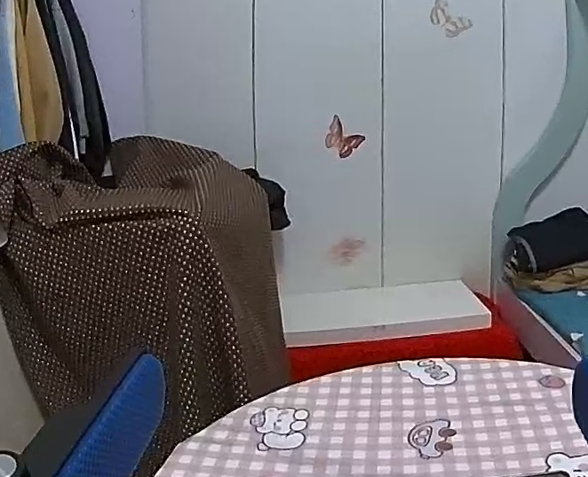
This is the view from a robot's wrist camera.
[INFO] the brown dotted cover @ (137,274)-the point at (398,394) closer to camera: the point at (398,394)
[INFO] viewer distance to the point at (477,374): 0.62m
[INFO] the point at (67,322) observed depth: 1.00m
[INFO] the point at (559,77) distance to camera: 1.59m
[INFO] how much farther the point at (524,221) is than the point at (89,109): 0.30m
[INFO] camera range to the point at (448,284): 1.73m
